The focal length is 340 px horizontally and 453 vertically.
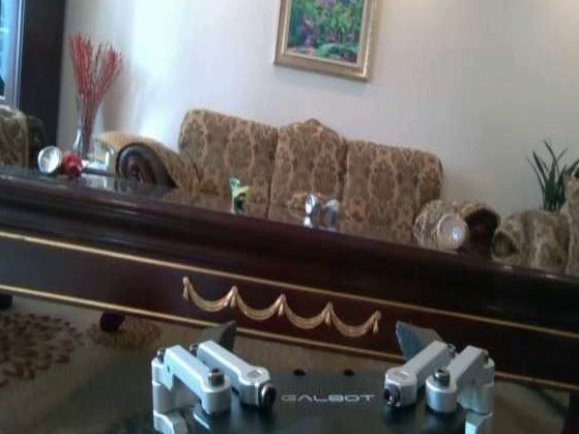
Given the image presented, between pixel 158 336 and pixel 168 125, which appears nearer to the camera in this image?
pixel 158 336

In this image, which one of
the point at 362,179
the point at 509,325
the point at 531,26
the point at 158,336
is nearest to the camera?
the point at 509,325

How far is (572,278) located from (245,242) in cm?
72.3

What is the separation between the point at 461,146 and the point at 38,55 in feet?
11.234

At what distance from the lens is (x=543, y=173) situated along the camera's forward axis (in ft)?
8.456

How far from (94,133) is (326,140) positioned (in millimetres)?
1953

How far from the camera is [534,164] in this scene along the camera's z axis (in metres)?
2.799

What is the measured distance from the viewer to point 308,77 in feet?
9.279

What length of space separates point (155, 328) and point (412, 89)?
2.387m

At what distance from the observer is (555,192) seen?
2.528 meters

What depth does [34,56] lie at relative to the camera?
8.530 feet

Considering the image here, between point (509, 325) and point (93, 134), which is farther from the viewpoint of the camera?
point (93, 134)

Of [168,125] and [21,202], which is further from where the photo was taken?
[168,125]

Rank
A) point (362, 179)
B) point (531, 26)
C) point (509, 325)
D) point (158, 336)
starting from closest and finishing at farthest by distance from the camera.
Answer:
point (509, 325)
point (158, 336)
point (362, 179)
point (531, 26)

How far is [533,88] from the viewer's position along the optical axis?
2783mm

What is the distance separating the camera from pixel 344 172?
253.2 centimetres

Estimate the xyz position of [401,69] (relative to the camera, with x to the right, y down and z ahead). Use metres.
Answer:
(0.944, -0.930, 2.801)

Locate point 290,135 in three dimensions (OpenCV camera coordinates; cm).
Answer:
(1.1, -47.1, 258.0)

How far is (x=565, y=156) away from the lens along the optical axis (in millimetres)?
2803

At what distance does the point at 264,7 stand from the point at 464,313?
2610 millimetres

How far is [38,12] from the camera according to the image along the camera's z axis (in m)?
2.592

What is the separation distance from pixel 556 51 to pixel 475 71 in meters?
0.705

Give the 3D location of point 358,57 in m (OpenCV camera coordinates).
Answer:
(0.583, -1.002, 2.796)
